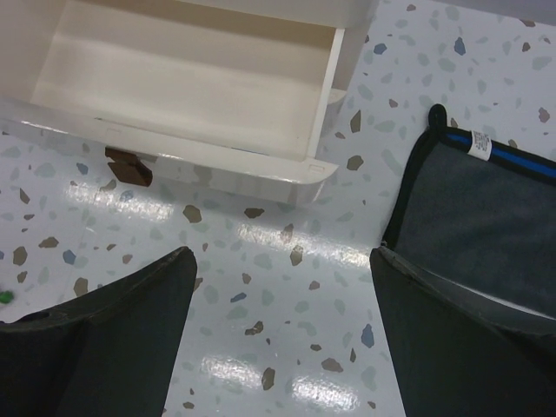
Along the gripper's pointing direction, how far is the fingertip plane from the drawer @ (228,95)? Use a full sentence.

In the pointing direction, the distance still to close between the jaws and the drawer is 16.6 cm.

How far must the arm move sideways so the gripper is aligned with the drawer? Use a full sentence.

For the fingers to line up with the drawer, the hand should shift 4.4 cm left.

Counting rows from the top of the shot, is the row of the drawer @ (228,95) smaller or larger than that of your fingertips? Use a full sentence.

The row number is smaller for the drawer @ (228,95).

